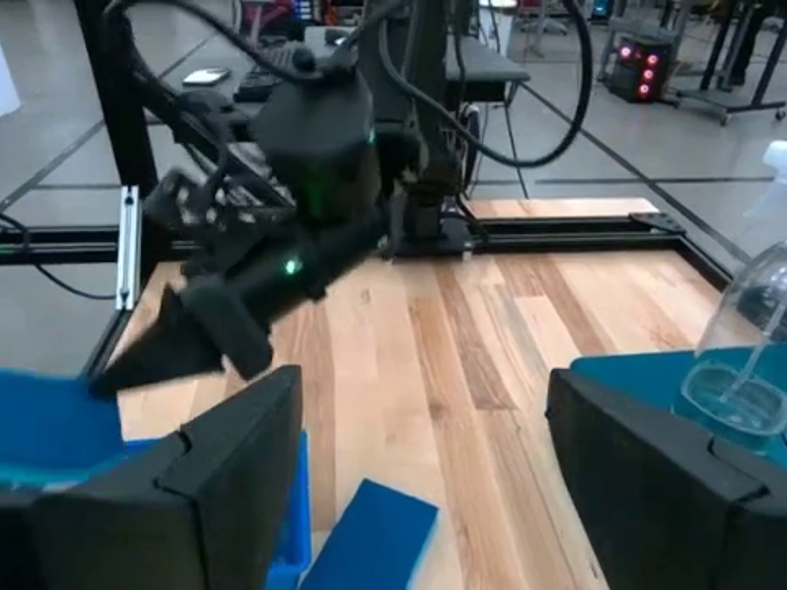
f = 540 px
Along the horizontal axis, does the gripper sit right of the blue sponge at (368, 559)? Yes
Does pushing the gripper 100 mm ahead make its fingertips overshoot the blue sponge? No
